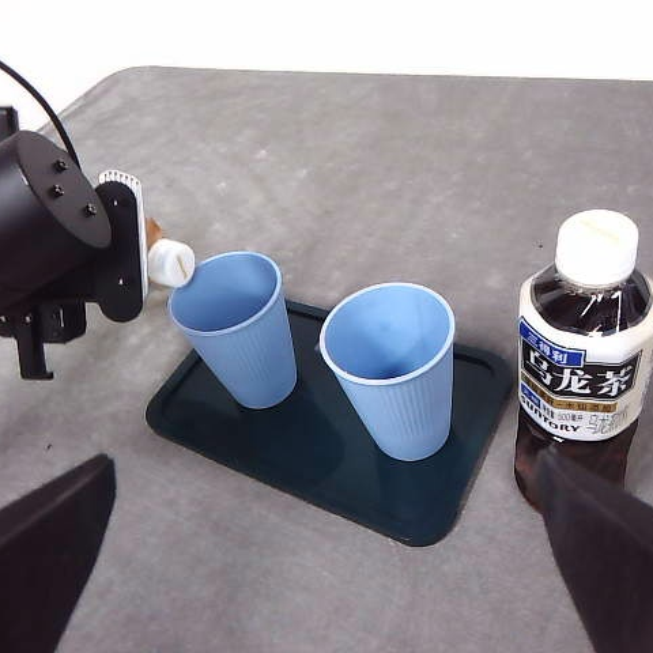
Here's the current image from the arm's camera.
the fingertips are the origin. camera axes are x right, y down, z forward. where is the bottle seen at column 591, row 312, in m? (0.112, -0.035, 0.138)
